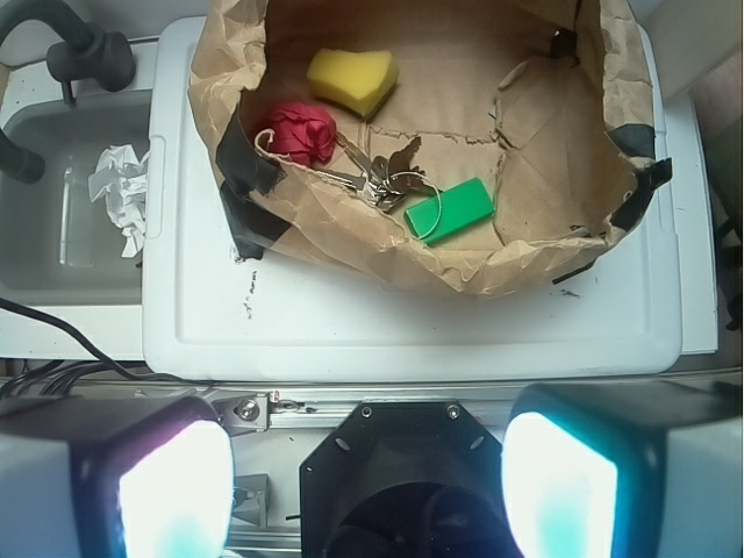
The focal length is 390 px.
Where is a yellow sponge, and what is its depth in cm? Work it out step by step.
Pixel: (355, 80)
Opposite edges: (314, 57), (388, 90)
Size in the image = √((388 - 314)² + (90 - 57)²) = 81 px
Real size ≈ 5.9 cm
Distance = focal length × real size / size in the image = 390 × 5.9 / 81 = 28.4 cm
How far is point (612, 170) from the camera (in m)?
0.24
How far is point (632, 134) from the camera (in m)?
0.18
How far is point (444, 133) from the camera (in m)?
0.30
